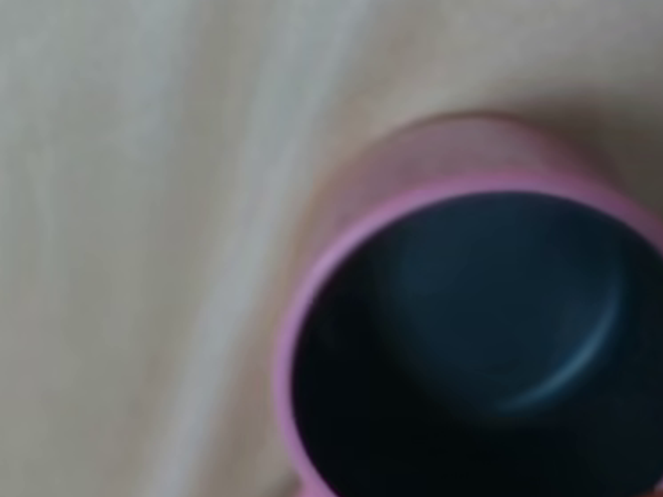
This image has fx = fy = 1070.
| lens-to-point at (582,55) distance | 23.6 centimetres |
| the point at (212,309) depth estimate | 25.7 centimetres |
| the point at (374,217) distance from the point at (447,0) | 6.2 centimetres |
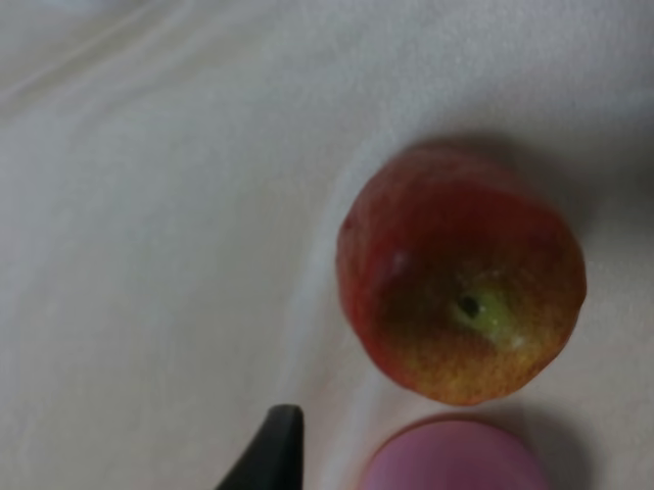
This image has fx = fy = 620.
| lens-to-point at (353,17) distance | 20.7 centimetres |
| the point at (560,203) depth estimate | 23.0 centimetres |
| the point at (367,319) distance from the point at (284,136) | 7.9 centimetres |
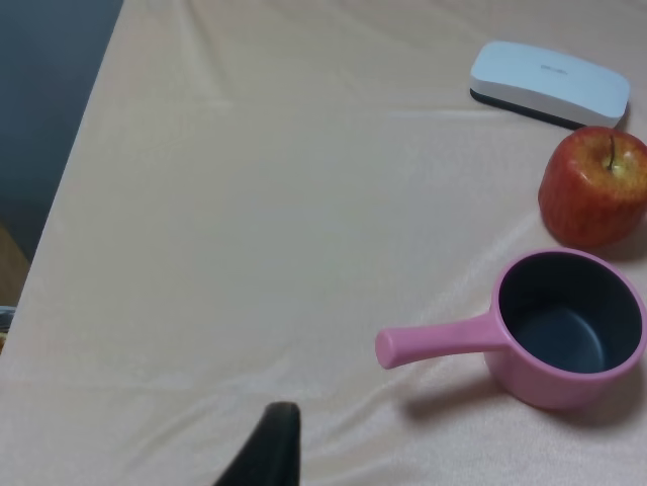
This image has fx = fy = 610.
| lens-to-point at (192,385) distance | 37.6 centimetres |
| the point at (378,124) depth estimate | 51.1 centimetres |
| the point at (545,139) distance from the point at (378,124) | 13.7 centimetres |
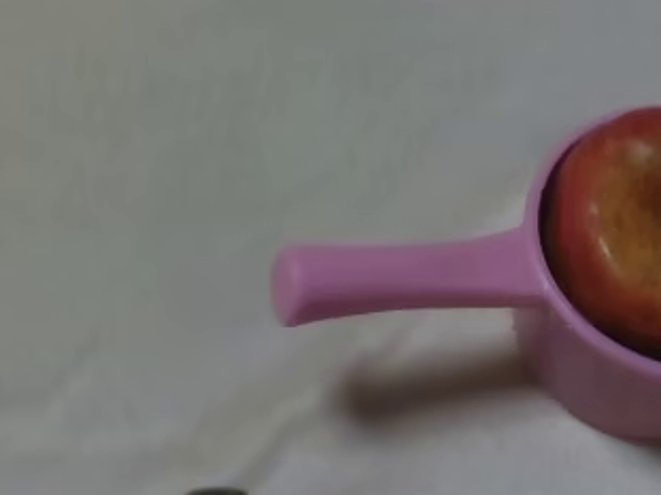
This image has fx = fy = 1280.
| lens-to-point at (285,421) distance | 38.1 centimetres |
| the point at (649,109) depth estimate | 36.7 centimetres |
| the point at (574,175) distance from the point at (653,355) | 5.2 centimetres |
